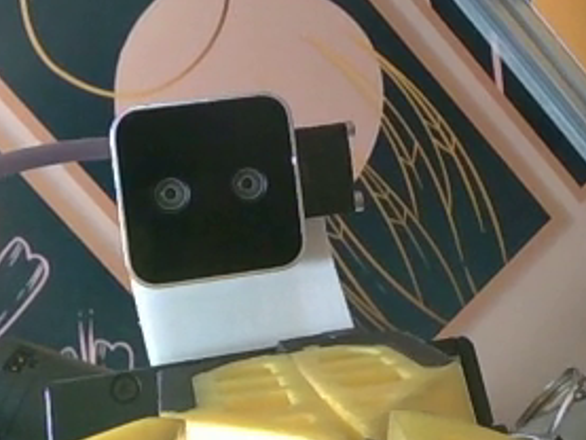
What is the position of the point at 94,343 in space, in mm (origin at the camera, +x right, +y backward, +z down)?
(-175, -741, 108)

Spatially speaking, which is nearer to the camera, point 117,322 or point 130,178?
point 130,178

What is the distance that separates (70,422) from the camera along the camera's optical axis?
0.593ft

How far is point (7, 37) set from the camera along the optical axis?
2.331ft

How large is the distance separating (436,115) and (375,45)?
91 millimetres

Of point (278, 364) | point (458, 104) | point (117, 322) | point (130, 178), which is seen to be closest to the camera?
point (278, 364)

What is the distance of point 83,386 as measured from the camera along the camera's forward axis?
18.7 cm

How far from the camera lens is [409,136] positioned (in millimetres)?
806

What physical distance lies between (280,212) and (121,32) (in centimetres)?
58.1

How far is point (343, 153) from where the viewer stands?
20.8cm

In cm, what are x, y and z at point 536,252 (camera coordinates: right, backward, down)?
(24.1, -84.2, 3.1)

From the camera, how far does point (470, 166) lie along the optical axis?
823 mm

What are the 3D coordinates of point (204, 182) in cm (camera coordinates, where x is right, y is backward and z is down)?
(-2.1, -19.4, -0.9)

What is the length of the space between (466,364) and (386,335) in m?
0.035

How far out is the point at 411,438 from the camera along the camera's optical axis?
8.4 cm

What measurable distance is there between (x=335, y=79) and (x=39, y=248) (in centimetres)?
31.1

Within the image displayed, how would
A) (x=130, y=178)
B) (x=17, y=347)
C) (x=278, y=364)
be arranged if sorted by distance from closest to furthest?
(x=278, y=364)
(x=130, y=178)
(x=17, y=347)

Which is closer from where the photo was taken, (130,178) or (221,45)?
(130,178)

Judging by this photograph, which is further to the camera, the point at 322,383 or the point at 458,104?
the point at 458,104

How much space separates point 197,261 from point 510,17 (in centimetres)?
68.1

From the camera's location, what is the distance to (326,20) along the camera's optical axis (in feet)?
2.563

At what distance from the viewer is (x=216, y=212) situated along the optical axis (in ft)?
0.641

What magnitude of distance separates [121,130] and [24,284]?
575mm
